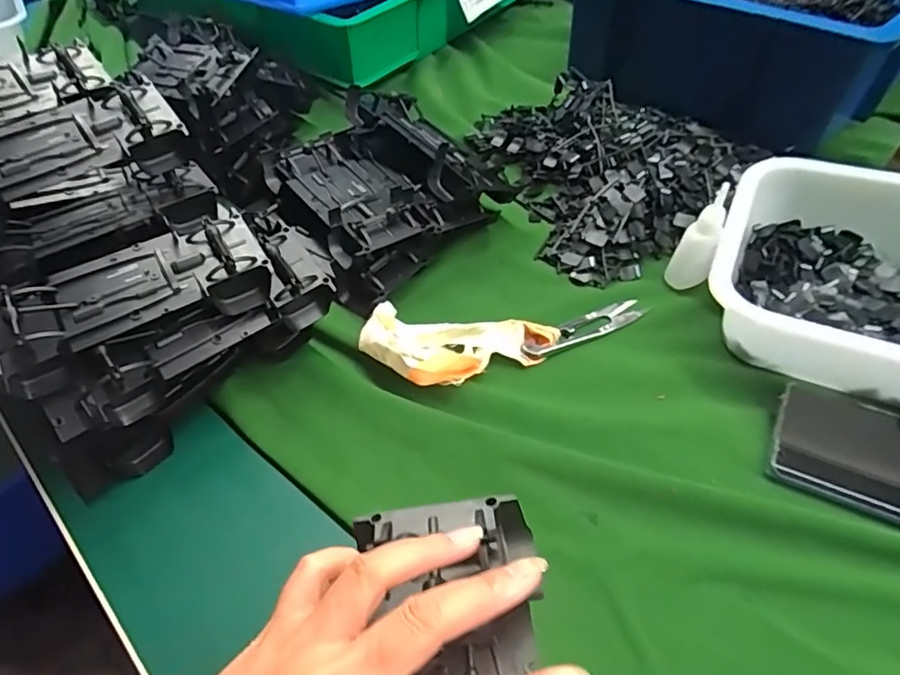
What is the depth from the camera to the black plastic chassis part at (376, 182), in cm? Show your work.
Opposite edges: (317, 238), (452, 143)
Real span parallel to the image plane ≈ 14.6 cm
Span in the image = √((452 - 317)² + (238 - 143)²) = 165 px
Focal length ≈ 560 px
Distance from the camera = focal length × real span / span in the image = 560 × 14.6 / 165 = 49.6 cm
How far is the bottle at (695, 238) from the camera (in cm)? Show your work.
Opposite edges: (724, 183), (679, 291)
Real span parallel to the image plane ≈ 8.6 cm
Span in the image = √((724 - 679)² + (291 - 183)²) = 117 px
Distance from the camera = focal length × real span / span in the image = 560 × 8.6 / 117 = 41.2 cm
